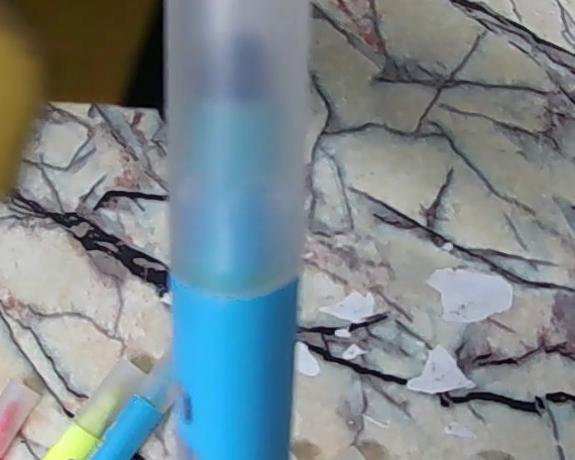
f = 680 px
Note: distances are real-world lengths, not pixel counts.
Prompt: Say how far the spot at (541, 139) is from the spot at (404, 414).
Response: Close to 14.3 cm.

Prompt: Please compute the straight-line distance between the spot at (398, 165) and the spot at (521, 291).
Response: Estimated: 8.2 cm.

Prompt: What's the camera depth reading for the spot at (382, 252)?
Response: 29.3 cm.

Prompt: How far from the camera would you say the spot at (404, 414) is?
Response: I'd estimate 25.9 cm.

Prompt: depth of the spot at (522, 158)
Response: About 30.1 cm.

